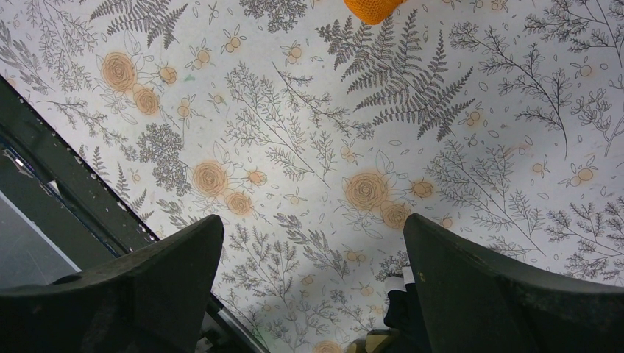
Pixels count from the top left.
1. Along the viewing direction, how far away is the spot at 285,77? Tell me briefly.
31 centimeters or so.
2. Depth reading at the spot at 605,76? Tell me briefly.
The depth is 27 centimeters.
3. Let me know the depth of the spot at 492,98. Tell me briefly.
About 29 centimeters from the camera.
4. Estimate the distance that separates the spot at 285,77 and the spot at 492,98. Tell me briefly.
Roughly 19 centimeters in a straight line.
